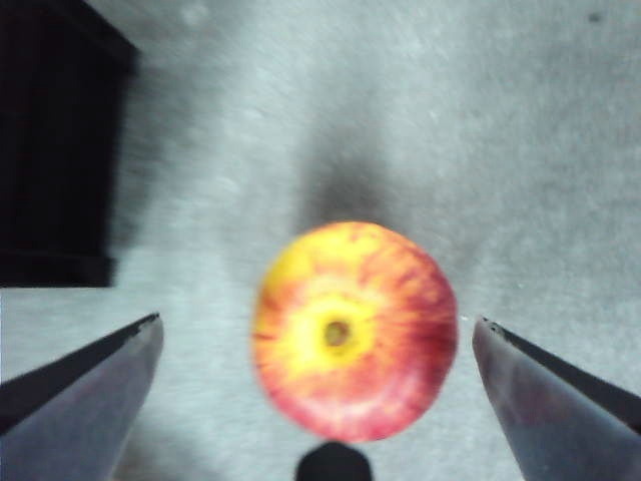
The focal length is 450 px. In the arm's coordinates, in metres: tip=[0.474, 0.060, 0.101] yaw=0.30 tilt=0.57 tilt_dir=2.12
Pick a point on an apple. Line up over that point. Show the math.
Apple: pixel (353, 332)
Where the gripper would land: (339, 344)
Offset right in the picture ~ 0.004 m
Offset up in the picture ~ 0.004 m
Picture right, in the arm's axes = (cos(yaw), sin(yaw)) = (cos(0.30), sin(0.30)) = (0.955, 0.296)
Picture up, in the arm's axes = (-sin(yaw), cos(yaw)) = (-0.296, 0.955)
Move = offset right * picture right + offset up * picture up = 0.004 * (0.955, 0.296) + 0.004 * (-0.296, 0.955) = (0.003, 0.005) m
New position = tip + move = (0.474, 0.060) + (0.003, 0.005) = (0.477, 0.065) m
Length of the move = sqrt(0.003**2 + 0.005**2) = 0.006 m
Lined up before the move (within 0.02 m)? 0.006 < 0.02, so yes
